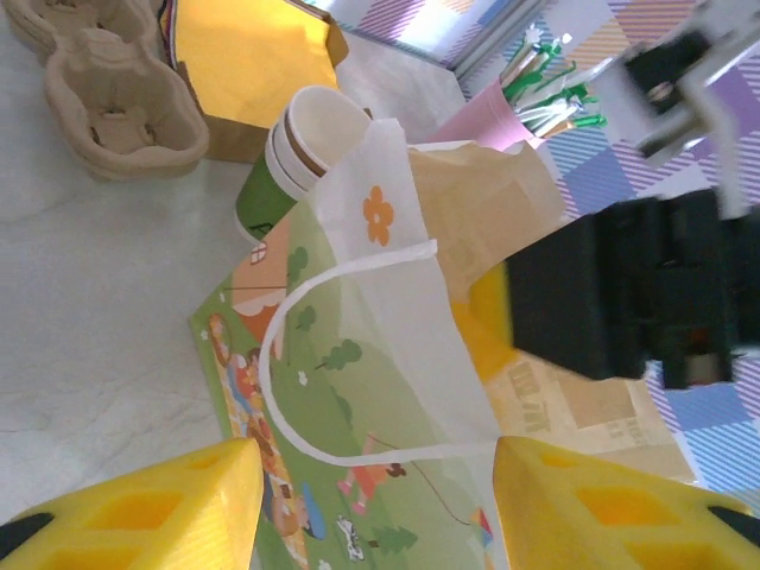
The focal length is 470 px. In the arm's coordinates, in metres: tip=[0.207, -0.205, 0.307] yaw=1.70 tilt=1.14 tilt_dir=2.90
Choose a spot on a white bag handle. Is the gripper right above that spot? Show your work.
White bag handle: at (420, 252)
Where the gripper would land: (90, 540)
Gap right in the picture ≈ 0.040 m
Gap up in the picture ≈ 0.083 m
Picture right, in the arm's axes = (cos(yaw), sin(yaw)) = (cos(1.70), sin(1.70)) = (-0.129, 0.992)
Picture up, in the arm's axes = (-sin(yaw), cos(yaw)) = (-0.992, -0.129)
Move = gap right * picture right + gap up * picture up = 0.040 * (-0.129, 0.992) + 0.083 * (-0.992, -0.129) = (-0.087, 0.029) m
New position = tip + move = (0.207, -0.205) + (-0.087, 0.029) = (0.120, -0.176) m
Length of the move = sqrt((-0.087)^2 + 0.029^2) = 0.092 m
Lined up (within 0.02 m)? 0.092 >= 0.02, so no
